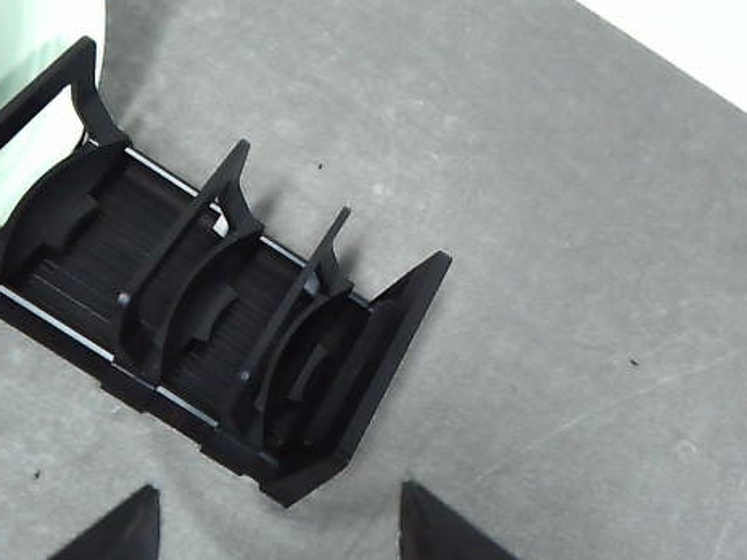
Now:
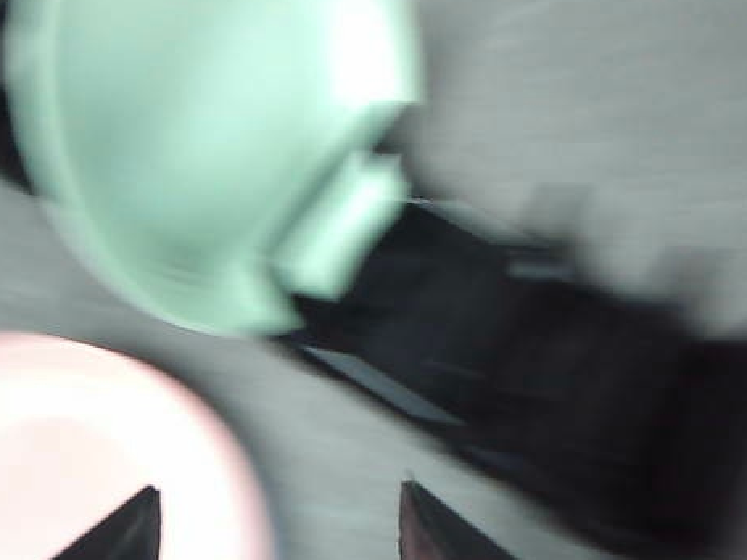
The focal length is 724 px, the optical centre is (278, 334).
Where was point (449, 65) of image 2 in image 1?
[148, 26]
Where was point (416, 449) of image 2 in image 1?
[78, 388]
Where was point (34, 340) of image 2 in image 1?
out of view
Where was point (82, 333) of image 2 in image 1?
out of view
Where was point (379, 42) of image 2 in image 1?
out of view
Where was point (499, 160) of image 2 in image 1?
[186, 124]
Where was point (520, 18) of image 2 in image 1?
out of view
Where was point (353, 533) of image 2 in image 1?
[2, 470]
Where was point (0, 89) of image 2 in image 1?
out of view
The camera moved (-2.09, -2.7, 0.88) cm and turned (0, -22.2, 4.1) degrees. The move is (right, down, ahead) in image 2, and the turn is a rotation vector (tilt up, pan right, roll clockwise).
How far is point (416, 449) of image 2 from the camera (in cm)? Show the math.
Match in image 1: (78, 388)
Lens distortion: small
With the camera's turn undone = (78, 388) rotated by (0, 22.2, -4.1) degrees = (368, 390)
Shift in y = 390 - 449 = -59 px
Pixels from centre = 390 - 334 = 56 px
Depth = (focal length * move down - pixels from centre * move ahead) / shift = (724 * (-2.7) - 56 * 0.88) / (-59) = (-1954.8 - 49.28) / (-59) = -2004.08 / (-59) = 34.0 cm
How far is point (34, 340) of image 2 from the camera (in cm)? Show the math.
Match in image 1: out of view, so can't triangulate
Depth: about 35.7 cm
